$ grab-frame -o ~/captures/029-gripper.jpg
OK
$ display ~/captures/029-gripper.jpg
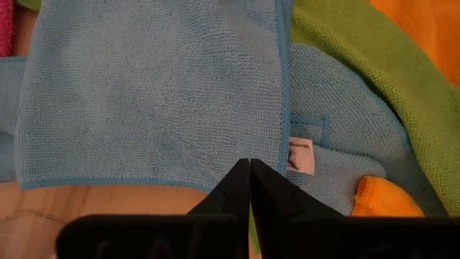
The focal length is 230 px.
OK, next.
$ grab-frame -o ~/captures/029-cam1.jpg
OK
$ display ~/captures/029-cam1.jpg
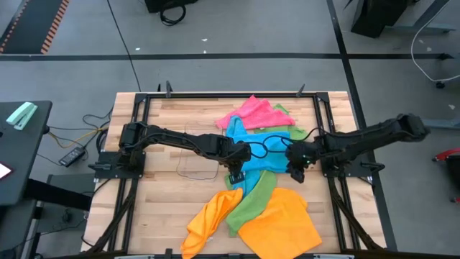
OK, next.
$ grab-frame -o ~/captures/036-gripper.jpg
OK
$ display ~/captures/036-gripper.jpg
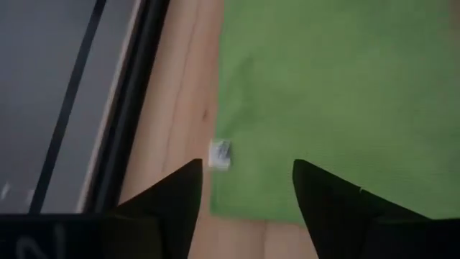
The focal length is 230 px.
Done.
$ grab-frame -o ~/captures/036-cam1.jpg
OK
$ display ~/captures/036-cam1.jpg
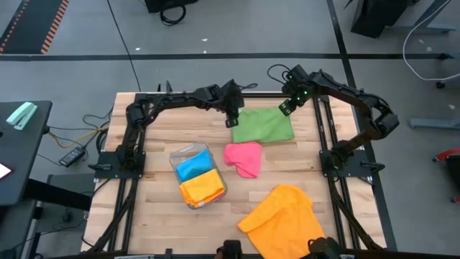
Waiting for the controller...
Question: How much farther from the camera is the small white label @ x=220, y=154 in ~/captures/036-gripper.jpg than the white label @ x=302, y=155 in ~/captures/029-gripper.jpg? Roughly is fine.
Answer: 53 millimeters.

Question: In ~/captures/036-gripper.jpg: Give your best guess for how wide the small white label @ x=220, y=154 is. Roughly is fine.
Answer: 17 millimeters.

